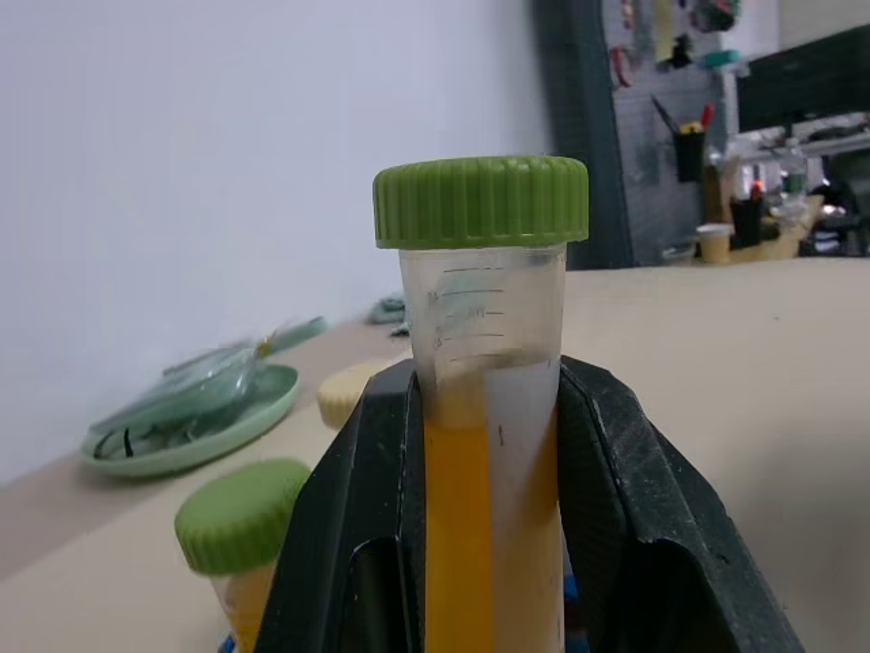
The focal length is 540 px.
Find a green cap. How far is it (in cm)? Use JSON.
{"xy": [487, 200], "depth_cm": 7.1}
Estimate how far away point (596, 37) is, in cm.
109.6
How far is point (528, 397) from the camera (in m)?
0.082
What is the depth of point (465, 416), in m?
0.083
